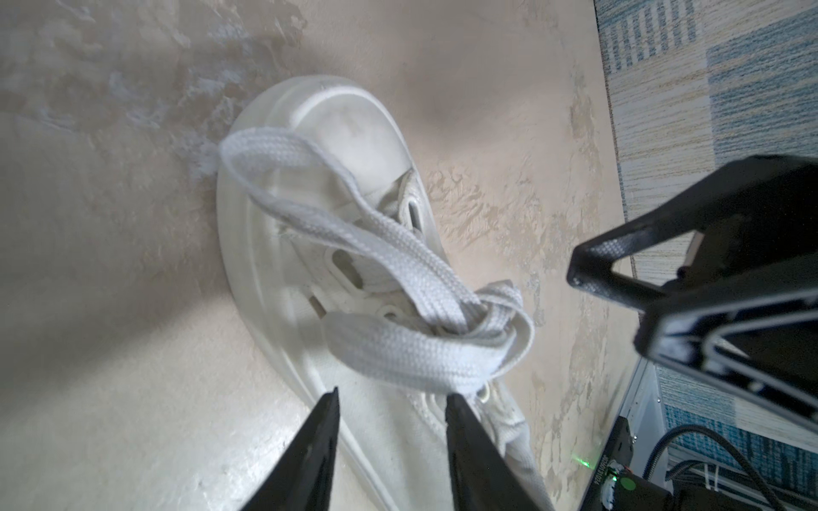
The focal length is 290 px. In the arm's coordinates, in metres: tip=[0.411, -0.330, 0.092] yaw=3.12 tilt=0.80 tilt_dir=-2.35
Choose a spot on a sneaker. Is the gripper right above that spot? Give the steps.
Sneaker: at (393, 359)
Going straight down, the gripper lands at: (354, 388)
Gap right in the image ≈ -0.003 m
Gap up in the image ≈ 0.018 m
Image right, in the arm's axes = (cos(yaw), sin(yaw)) = (cos(3.12), sin(3.12)) = (-1.000, 0.022)
Image up, in the arm's axes = (-sin(yaw), cos(yaw)) = (-0.022, -1.000)
Move = gap right × image right + gap up × image up = -0.003 × (-1.000, 0.022) + 0.018 × (-0.022, -1.000) = (0.003, -0.018) m
New position = tip + move = (0.411, -0.330) + (0.003, -0.018) = (0.414, -0.348) m
Distance to move = √(0.003² + (-0.018)²) = 0.018 m
Lined up (within 0.02 m)? 0.018 < 0.02, so yes
